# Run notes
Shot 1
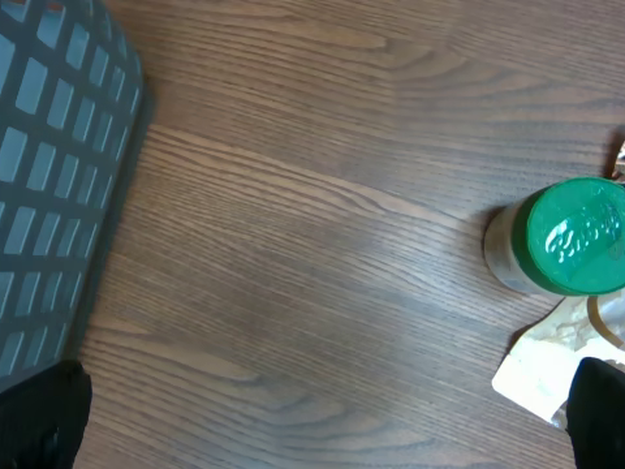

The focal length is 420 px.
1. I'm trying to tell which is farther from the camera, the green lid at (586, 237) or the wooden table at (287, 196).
wooden table
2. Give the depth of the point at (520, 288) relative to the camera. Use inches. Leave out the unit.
11.1
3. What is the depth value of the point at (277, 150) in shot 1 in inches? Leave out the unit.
13.4
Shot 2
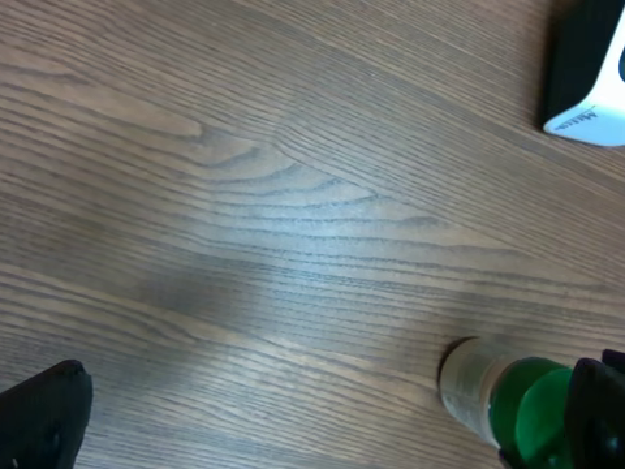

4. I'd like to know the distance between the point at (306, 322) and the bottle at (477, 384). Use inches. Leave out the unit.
4.9
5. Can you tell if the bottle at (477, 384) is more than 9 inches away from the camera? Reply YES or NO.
YES
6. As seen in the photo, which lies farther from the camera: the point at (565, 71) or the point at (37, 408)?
point at (565, 71)
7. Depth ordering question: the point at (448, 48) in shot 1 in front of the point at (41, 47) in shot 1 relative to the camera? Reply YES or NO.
NO
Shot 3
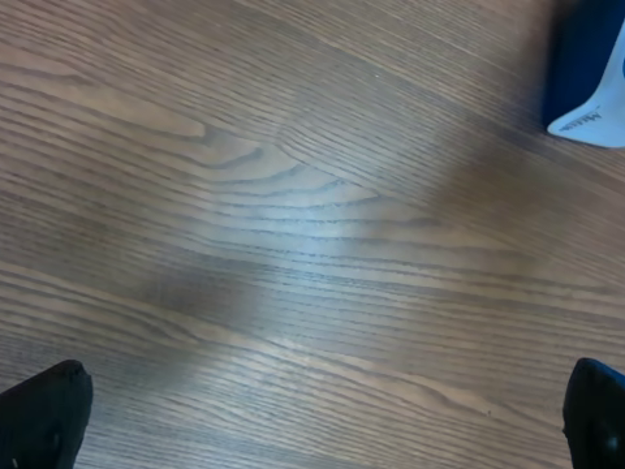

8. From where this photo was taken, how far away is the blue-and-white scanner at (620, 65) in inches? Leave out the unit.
11.3
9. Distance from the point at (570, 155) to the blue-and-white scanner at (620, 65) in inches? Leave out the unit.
3.4
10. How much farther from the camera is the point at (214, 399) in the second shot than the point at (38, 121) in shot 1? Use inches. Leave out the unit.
2.6
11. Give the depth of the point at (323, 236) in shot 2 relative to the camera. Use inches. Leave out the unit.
11.9
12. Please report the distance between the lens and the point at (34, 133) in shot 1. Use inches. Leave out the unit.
8.5
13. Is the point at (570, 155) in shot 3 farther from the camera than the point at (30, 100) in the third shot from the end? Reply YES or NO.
YES
